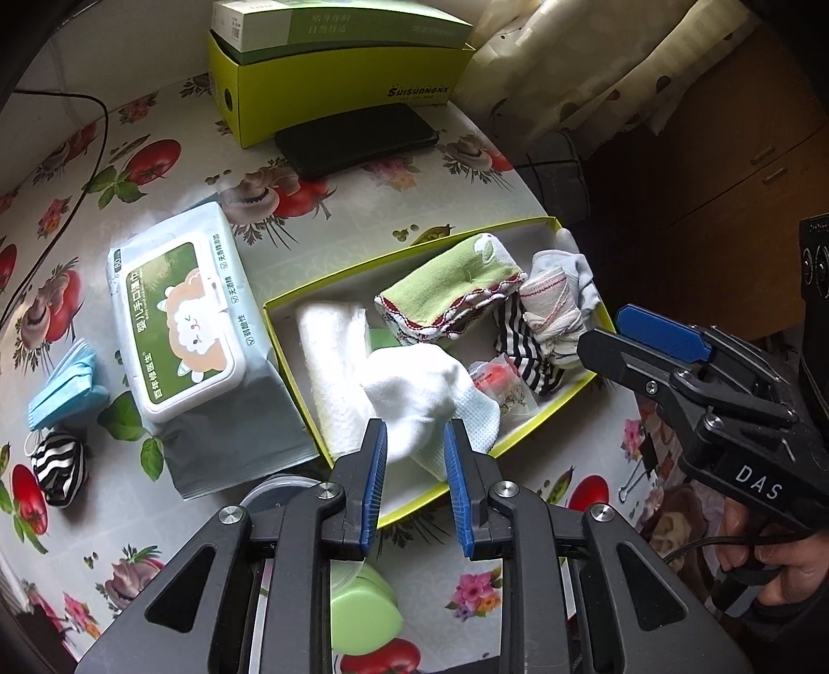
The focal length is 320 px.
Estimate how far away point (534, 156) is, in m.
0.56
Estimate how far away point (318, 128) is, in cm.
25.0
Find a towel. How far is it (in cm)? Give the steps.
Position in the image: (444, 296)
Endpoints: (429, 260), (472, 323)
Apparent size = √((472 - 429)² + (323 - 260)²) = 76 px
True size ≈ 5.3 cm
Distance from the camera = focal length · true size / apparent size = 320 · 5.3 / 76 = 22.3 cm
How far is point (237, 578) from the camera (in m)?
0.05
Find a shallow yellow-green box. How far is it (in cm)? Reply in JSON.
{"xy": [266, 97], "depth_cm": 18.9}
